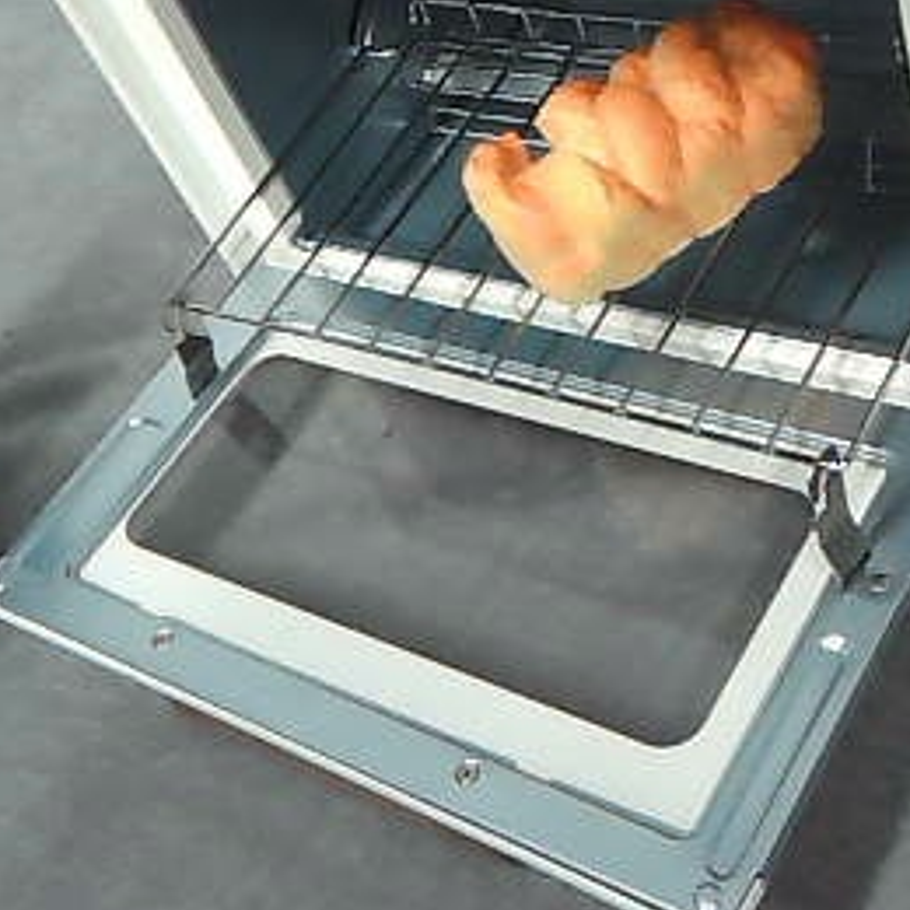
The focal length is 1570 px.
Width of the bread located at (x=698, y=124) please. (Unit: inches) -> 2.1 inches.
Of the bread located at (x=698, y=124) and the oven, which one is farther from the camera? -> The oven.
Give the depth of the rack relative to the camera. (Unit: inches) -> 19.9 inches.
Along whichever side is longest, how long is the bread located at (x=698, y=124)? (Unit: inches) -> 4.1 inches.
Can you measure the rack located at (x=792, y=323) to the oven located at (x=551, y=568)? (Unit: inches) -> 4.3 inches.
